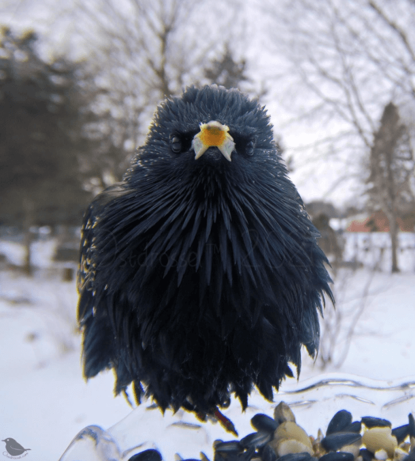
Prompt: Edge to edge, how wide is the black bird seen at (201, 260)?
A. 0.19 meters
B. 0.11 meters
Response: B

